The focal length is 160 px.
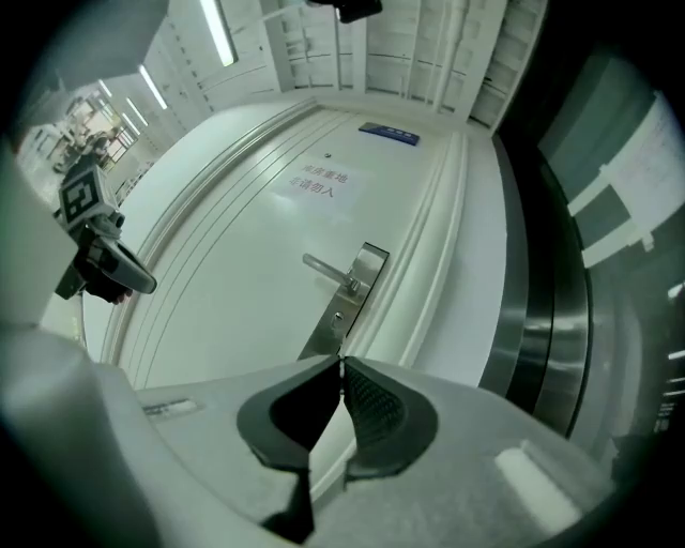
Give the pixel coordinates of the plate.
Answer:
[352, 294]

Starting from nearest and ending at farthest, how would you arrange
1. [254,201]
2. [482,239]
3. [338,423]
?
[338,423], [482,239], [254,201]

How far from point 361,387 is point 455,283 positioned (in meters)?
0.340

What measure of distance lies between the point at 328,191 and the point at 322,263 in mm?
297

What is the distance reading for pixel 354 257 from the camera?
0.402m

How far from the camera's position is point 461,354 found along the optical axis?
0.899 feet

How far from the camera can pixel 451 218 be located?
373 millimetres

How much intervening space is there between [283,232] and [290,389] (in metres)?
0.442

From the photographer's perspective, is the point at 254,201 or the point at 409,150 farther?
the point at 409,150

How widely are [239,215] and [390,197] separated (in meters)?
0.507

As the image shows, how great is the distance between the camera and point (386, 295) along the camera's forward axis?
1.085 feet

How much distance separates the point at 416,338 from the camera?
276 millimetres

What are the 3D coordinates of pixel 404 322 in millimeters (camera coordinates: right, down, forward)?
(116, 96, 295)

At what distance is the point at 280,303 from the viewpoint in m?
0.369

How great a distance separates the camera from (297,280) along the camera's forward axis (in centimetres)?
38.7

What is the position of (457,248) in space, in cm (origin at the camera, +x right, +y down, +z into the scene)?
(27.7, -5.9, 34.5)

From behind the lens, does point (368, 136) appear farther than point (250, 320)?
Yes

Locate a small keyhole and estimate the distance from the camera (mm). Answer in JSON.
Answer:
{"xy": [337, 318], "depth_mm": 341}

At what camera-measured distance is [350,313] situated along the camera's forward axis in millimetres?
343
